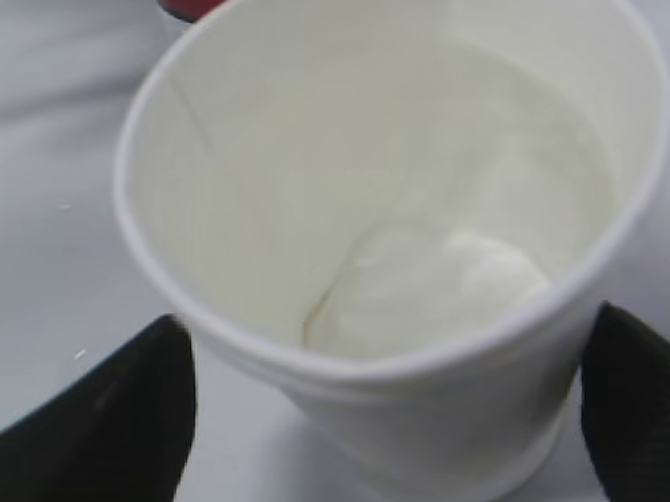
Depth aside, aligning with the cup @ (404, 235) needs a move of 0.005 m right and 0.001 m up.
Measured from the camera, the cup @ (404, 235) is 0.160 m away.
